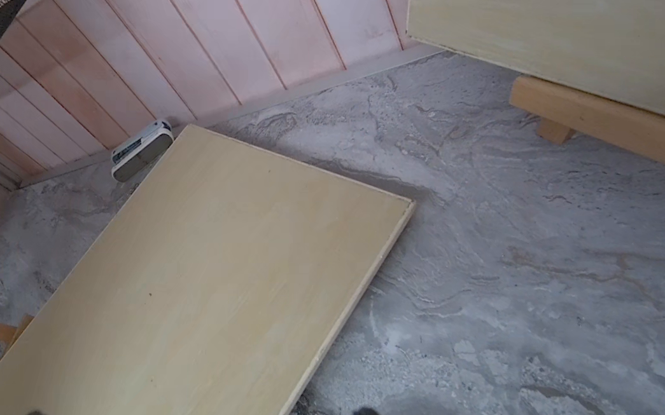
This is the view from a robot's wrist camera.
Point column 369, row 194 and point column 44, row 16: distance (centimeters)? Somewhere around 44.8 cm.
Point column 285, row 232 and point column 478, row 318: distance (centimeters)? Somewhere around 15.0 cm.
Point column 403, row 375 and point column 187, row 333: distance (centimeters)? Somewhere around 16.7 cm.
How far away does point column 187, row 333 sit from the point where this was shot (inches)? Point column 187, row 333 sits about 13.5 in away.
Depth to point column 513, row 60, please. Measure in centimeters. It's roughly 34.6 cm from the lens.
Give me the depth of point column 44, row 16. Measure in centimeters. About 45.7 cm from the camera.
